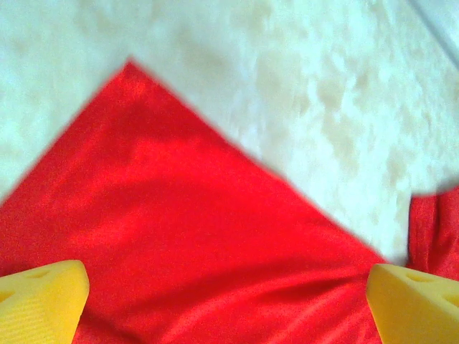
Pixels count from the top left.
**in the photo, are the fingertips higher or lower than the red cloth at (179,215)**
Lower

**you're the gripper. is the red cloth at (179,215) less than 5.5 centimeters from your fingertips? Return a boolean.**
False

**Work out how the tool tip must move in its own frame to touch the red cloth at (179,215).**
3.7 centimeters left / 5.4 centimeters down / 11.5 centimeters forward

